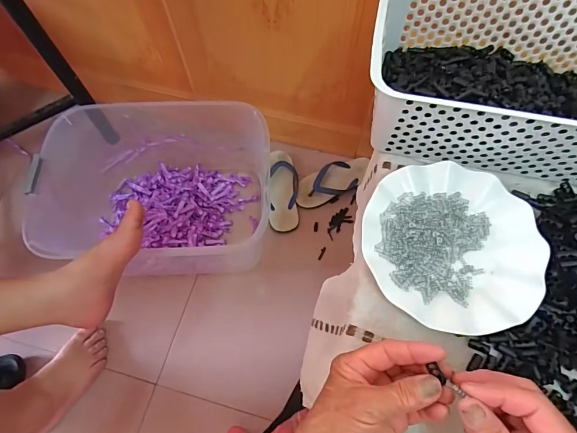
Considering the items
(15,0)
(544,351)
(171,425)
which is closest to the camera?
(544,351)

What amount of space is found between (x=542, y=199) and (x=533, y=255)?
84 millimetres

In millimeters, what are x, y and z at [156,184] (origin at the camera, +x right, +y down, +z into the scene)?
(-348, -85, 949)

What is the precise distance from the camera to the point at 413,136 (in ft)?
1.313

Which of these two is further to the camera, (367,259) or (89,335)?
(89,335)

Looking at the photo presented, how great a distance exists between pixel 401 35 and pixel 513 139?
22.4cm

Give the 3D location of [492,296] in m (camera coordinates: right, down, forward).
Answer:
(0.205, 0.081, 0.364)

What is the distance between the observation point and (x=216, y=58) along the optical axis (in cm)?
81.3

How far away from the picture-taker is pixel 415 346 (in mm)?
294

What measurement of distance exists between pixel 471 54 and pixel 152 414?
2.871ft

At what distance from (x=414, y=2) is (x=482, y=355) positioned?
414mm

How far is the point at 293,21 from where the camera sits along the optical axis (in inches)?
26.53

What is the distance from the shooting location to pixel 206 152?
0.999m

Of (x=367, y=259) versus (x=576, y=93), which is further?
(x=576, y=93)

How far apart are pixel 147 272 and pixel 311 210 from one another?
434 mm

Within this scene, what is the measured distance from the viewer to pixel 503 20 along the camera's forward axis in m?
0.448

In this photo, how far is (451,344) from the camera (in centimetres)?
36.1

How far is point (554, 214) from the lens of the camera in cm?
39.2

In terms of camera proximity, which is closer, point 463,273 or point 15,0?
point 463,273

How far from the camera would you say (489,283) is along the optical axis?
37.2 cm

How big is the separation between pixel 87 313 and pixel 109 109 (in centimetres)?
62.3

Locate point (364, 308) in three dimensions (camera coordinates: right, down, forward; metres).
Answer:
(0.078, 0.094, 0.370)

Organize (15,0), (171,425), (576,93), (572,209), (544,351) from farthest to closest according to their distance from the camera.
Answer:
(171,425), (15,0), (576,93), (572,209), (544,351)
